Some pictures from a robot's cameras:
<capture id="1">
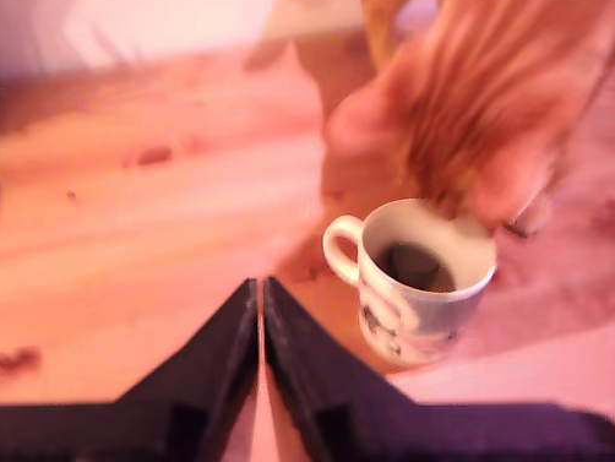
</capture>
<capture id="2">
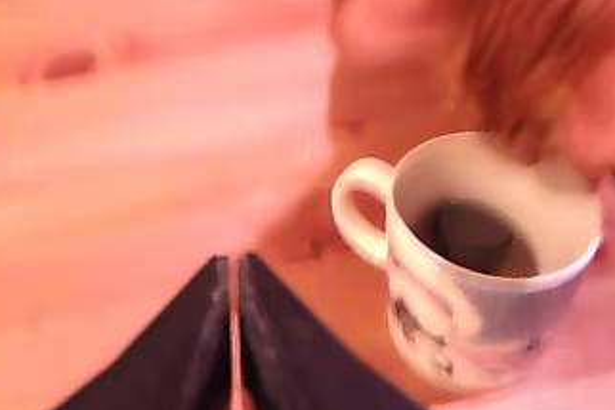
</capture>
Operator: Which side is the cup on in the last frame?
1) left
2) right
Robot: 2) right
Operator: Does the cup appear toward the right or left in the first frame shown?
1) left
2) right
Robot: 2) right
